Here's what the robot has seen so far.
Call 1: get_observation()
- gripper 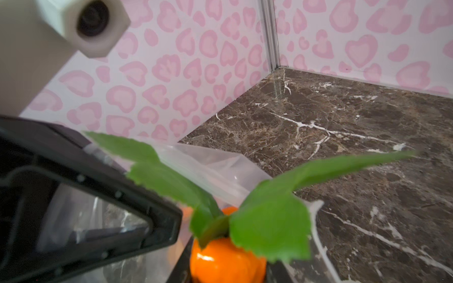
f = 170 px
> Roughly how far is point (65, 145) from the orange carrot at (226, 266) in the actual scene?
84 mm
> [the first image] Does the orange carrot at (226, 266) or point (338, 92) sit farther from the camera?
point (338, 92)
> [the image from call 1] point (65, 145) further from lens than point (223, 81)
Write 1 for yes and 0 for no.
0
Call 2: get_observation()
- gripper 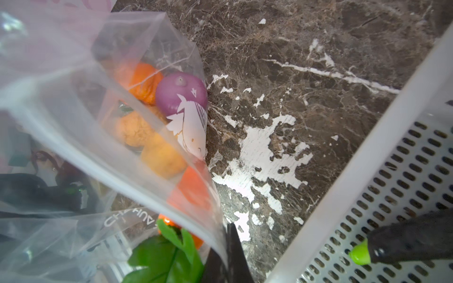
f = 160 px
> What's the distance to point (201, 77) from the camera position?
267 mm
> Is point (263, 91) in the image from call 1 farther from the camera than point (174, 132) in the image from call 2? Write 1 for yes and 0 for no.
1
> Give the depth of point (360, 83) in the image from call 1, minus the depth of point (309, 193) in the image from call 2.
243 mm
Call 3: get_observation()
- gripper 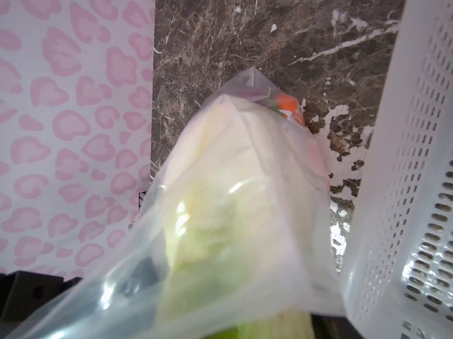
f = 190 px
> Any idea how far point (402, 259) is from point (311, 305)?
195 mm
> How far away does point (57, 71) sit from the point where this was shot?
473 mm
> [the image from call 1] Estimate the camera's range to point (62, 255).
73 mm
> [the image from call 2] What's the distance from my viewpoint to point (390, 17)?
187 mm
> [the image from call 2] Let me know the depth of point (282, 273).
104 mm
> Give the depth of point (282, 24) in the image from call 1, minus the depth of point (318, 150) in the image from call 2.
386 mm
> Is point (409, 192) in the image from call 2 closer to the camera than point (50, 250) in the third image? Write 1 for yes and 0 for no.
1
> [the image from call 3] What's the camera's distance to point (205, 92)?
388 mm
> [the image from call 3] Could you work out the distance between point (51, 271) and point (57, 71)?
491 mm
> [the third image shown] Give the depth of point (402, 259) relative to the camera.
182 mm
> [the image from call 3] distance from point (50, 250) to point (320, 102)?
731 mm
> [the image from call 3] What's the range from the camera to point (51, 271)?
579 mm
